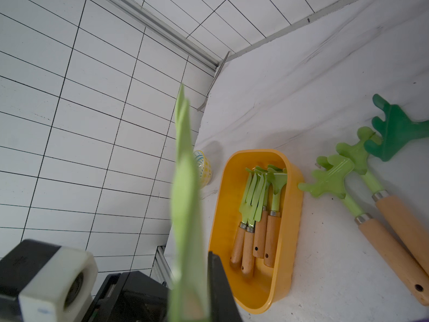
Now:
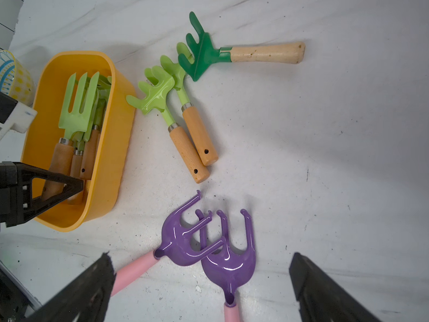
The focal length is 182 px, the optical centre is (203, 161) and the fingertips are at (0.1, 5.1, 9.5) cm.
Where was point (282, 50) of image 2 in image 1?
out of view
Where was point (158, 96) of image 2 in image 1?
[330, 179]
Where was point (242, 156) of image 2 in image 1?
out of view
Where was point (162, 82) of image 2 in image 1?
[338, 165]
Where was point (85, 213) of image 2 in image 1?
[270, 301]
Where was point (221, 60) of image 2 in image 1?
out of view
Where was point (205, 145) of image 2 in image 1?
out of view
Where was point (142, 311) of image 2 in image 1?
out of view
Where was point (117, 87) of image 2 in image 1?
[291, 180]
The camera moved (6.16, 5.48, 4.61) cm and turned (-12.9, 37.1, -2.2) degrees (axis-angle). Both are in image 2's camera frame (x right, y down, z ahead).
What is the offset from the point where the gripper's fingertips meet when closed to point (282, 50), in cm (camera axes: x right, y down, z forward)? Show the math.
Match in image 1: out of view, so can't triangulate
Estimated depth: about 22.3 cm
Right of the camera: about 9.7 cm
Down from the camera: about -12.7 cm
Offset = (right, down, depth) - fingertips = (9.7, -12.7, 22.3) - (0.1, 5.1, 9.5) = (9.6, -17.8, 12.8) cm
Is that point where the fingertips would close? no
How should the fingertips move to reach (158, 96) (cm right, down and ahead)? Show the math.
Match in image 1: (330, 179)
Lens distortion: small, but non-square pixels can throw off triangulation
Estimated depth: about 28.3 cm
Right of the camera: about -7.1 cm
Down from the camera: about -9.5 cm
Offset = (right, down, depth) - fingertips = (-7.1, -9.5, 28.3) - (0.1, 5.1, 9.5) = (-7.2, -14.6, 18.8) cm
Is that point where the fingertips would close? no
